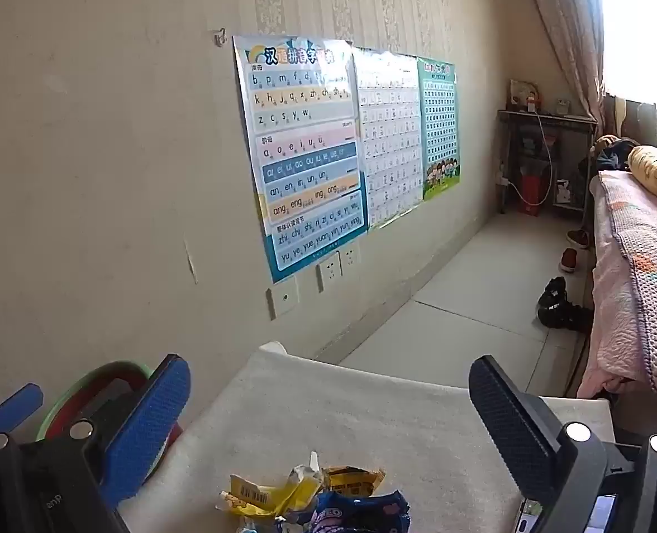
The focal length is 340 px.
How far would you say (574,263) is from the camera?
138.2cm

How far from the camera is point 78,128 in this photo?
419 mm

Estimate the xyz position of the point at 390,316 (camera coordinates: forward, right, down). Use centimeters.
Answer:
(130.8, 23.8, 19.4)

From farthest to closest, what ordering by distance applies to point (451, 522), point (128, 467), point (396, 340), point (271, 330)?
1. point (396, 340)
2. point (271, 330)
3. point (451, 522)
4. point (128, 467)

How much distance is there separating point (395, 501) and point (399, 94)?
113.6 centimetres

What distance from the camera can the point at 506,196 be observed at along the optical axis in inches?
84.12

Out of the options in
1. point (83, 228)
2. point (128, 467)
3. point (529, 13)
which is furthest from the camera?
point (529, 13)

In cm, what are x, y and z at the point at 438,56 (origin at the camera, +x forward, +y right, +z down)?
(119.1, 45.8, -87.6)

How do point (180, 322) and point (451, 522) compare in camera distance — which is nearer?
point (451, 522)

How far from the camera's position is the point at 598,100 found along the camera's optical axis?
1.601m

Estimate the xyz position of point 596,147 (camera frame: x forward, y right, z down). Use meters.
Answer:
(1.555, 1.666, -0.738)

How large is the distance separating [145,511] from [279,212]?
0.672 m

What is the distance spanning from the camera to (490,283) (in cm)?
143.9

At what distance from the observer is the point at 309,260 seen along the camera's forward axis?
921mm

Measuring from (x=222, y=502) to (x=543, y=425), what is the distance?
313 mm

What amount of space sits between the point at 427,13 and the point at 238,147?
1055 millimetres

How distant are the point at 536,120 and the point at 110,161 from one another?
8.259ft

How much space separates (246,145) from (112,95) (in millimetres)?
308

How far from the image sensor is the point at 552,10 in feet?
4.955

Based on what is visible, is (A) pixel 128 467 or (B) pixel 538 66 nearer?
(A) pixel 128 467

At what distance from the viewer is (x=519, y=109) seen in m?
2.006

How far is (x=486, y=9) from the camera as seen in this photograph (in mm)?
1538

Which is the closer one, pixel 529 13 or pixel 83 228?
pixel 83 228
